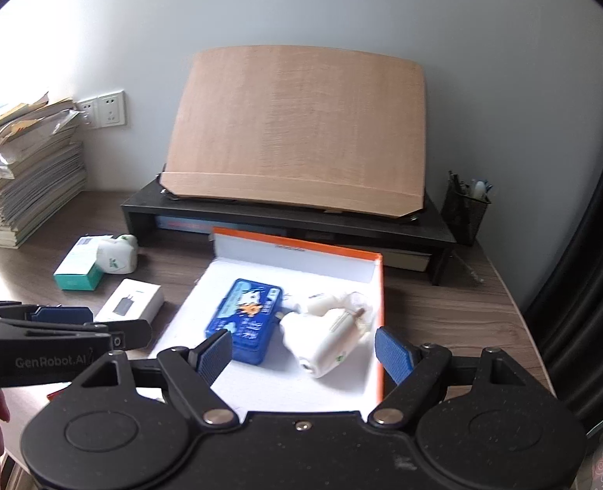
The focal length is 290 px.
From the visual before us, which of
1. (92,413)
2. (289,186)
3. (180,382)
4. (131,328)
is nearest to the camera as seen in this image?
(92,413)

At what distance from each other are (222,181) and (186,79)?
0.923 ft

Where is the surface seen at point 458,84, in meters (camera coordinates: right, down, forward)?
(0.283, -0.298, 0.415)

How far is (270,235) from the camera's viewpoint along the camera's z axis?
379 mm

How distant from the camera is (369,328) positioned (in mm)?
290

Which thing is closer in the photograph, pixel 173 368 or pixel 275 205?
pixel 173 368

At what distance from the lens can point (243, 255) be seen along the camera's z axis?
399 mm

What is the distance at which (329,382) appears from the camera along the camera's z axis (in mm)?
255

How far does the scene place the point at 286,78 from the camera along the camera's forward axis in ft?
1.307

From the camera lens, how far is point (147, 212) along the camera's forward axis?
385mm

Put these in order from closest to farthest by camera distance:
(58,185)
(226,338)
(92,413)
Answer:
(92,413), (226,338), (58,185)

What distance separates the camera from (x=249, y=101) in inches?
15.83

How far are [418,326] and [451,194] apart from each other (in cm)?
27.7

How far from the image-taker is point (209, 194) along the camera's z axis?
38.7cm

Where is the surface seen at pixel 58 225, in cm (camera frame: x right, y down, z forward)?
(-53.3, -5.3, 47.1)

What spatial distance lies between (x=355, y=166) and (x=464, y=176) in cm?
27.5

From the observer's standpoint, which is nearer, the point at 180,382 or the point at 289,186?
the point at 180,382

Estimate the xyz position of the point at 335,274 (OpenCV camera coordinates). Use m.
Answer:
(0.045, 0.039, 0.383)

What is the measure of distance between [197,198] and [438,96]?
446 millimetres

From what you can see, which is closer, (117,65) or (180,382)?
(180,382)

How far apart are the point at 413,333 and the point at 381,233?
129mm

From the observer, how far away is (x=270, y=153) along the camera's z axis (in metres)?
0.398

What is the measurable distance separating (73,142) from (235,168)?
551 millimetres
